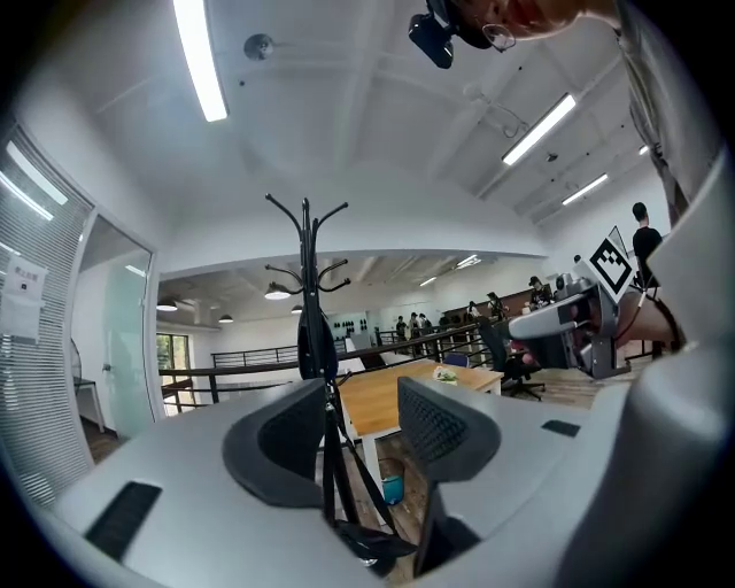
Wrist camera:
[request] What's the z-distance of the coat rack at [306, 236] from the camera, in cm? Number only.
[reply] 59
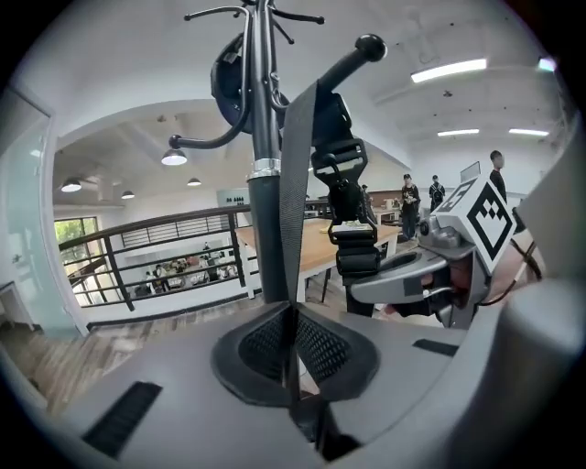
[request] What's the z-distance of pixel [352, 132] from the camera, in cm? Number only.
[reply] 200
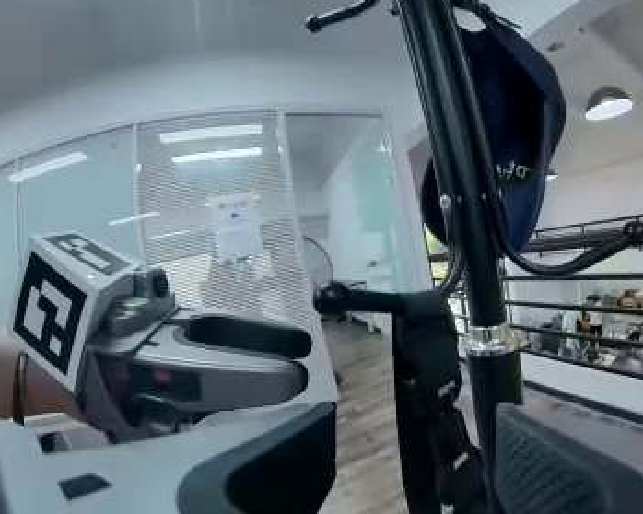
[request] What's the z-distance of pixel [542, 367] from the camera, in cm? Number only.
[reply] 135
